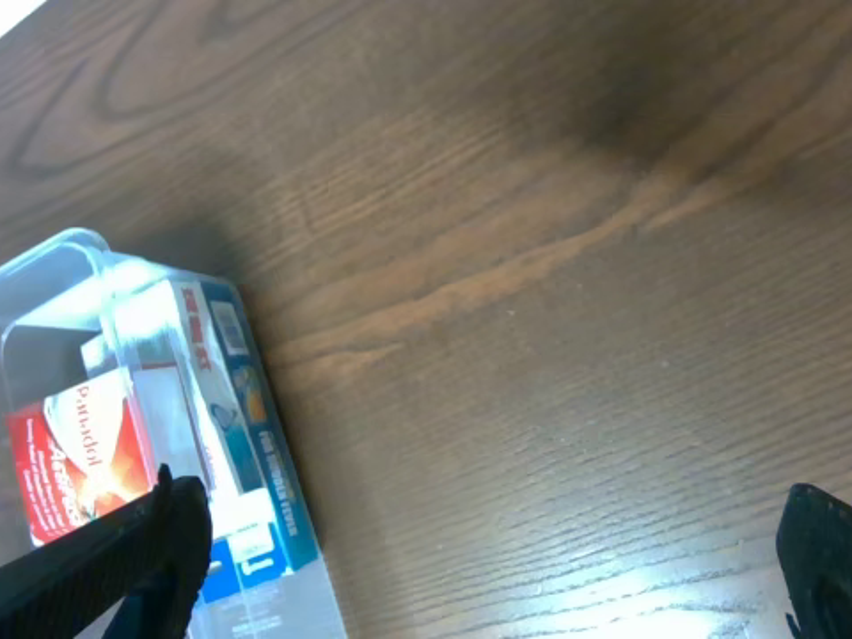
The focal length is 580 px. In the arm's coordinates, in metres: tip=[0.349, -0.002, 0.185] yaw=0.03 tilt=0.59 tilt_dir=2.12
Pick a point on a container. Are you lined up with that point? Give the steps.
Container: pixel (38, 291)
Spot straight below the gripper: (620, 417)
Offset right in the picture ≈ -0.284 m
Offset up in the picture ≈ 0.062 m
Picture right, in the arm's axes = (cos(yaw), sin(yaw)) = (cos(0.03), sin(0.03)) = (1.000, 0.030)
Picture up, in the arm's axes = (-sin(yaw), cos(yaw)) = (-0.030, 1.000)
Move = offset right × picture right + offset up × picture up = -0.284 × (1.000, 0.030) + 0.062 × (-0.030, 1.000) = (-0.286, 0.053) m
New position = tip + move = (0.349, -0.002) + (-0.286, 0.053) = (0.063, 0.051) m
Distance to move = √((-0.286)² + 0.053²) = 0.291 m
Lined up (within 0.02 m)? 0.291 ≥ 0.02, so no
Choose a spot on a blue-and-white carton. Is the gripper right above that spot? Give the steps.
Blue-and-white carton: pixel (244, 442)
Spot straight below the gripper: (620, 417)
Offset right in the picture ≈ -0.189 m
Offset up in the picture ≈ -0.015 m
Picture right, in the arm's axes = (cos(yaw), sin(yaw)) = (cos(0.03), sin(0.03)) = (1.000, 0.030)
Picture up, in the arm's axes = (-sin(yaw), cos(yaw)) = (-0.030, 1.000)
Move = offset right × picture right + offset up × picture up = -0.189 × (1.000, 0.030) + (-0.015) × (-0.030, 1.000) = (-0.189, -0.021) m
New position = tip + move = (0.349, -0.002) + (-0.189, -0.021) = (0.160, -0.023) m
Distance to move = √((-0.189)² + (-0.021)²) = 0.190 m
Lined up (within 0.02 m)? 0.190 ≥ 0.02, so no
